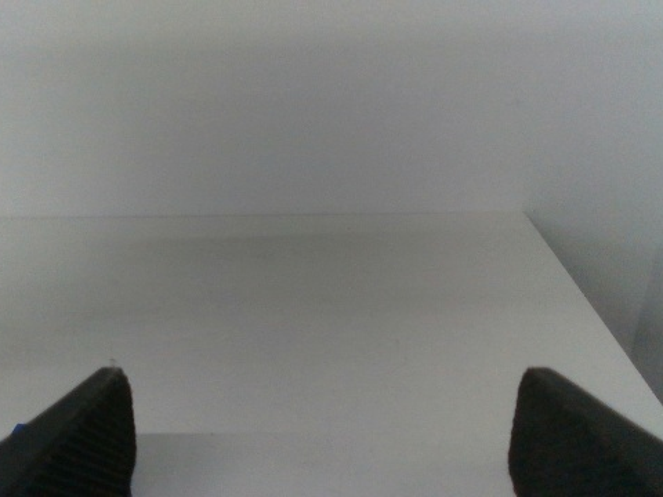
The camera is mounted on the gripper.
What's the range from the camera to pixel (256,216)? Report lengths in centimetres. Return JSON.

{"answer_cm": 67.0}

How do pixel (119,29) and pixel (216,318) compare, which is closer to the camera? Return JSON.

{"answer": "pixel (216,318)"}

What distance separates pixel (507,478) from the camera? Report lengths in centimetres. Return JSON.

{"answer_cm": 35.4}

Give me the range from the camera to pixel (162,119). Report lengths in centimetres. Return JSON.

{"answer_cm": 63.1}

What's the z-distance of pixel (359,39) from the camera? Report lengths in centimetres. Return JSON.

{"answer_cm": 60.6}

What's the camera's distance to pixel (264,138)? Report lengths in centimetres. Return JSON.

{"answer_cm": 64.6}

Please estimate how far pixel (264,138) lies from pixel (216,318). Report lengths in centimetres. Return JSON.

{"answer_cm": 23.3}

